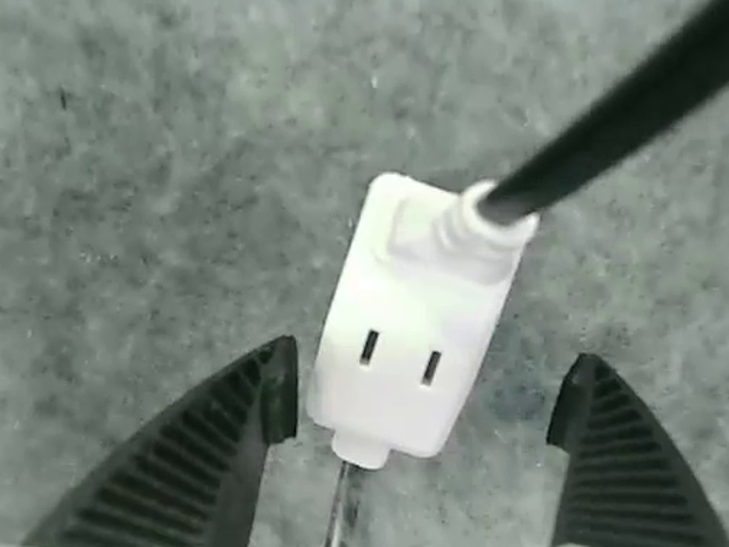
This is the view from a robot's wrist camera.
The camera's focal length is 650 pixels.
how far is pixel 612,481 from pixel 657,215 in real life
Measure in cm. 6.6cm.
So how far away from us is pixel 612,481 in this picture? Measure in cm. 9.1cm.
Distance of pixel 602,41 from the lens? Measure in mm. 131mm.
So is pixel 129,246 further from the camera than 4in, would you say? Yes.
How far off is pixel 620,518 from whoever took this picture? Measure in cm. 8.4cm.
